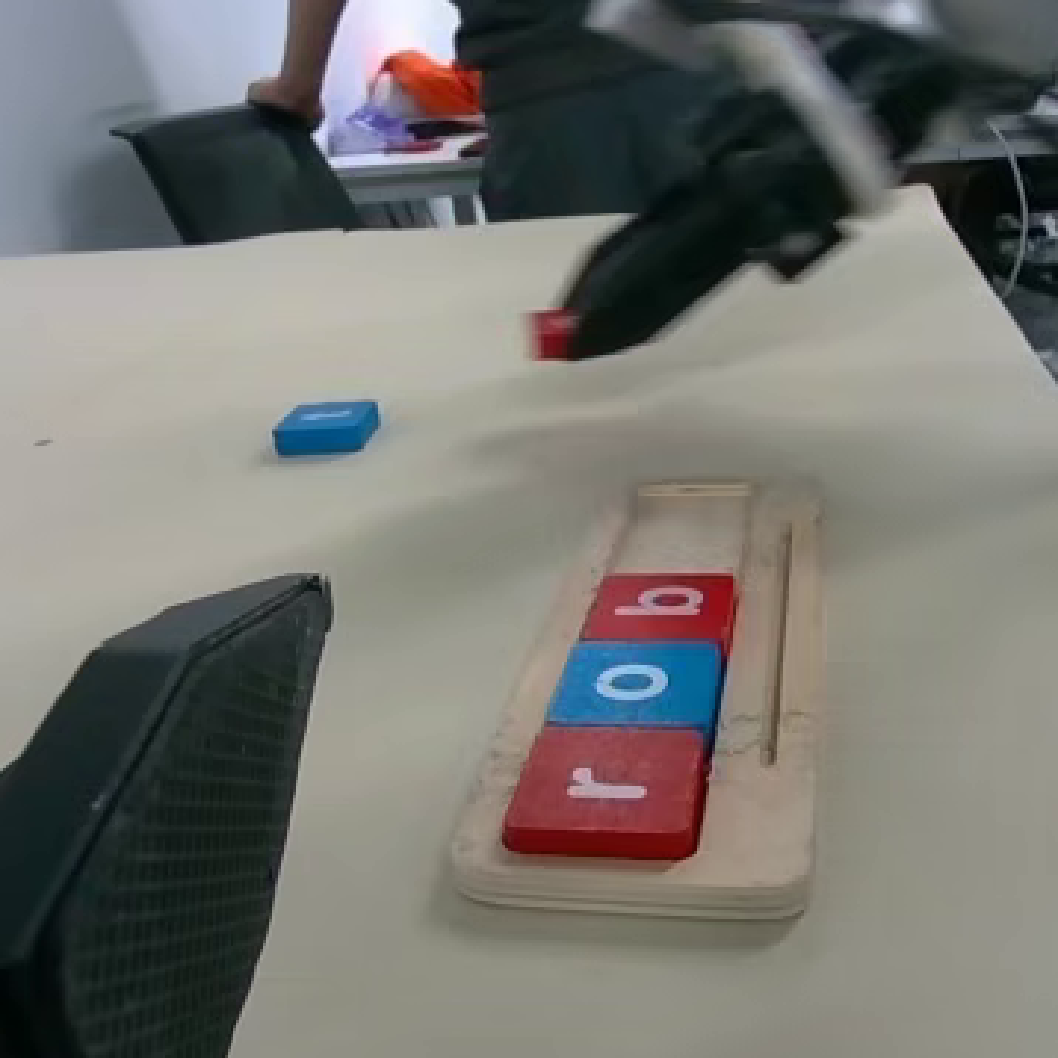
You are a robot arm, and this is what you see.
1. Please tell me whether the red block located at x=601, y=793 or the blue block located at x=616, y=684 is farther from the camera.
the blue block
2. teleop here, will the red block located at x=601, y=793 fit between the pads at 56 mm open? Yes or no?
yes
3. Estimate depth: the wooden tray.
180 mm
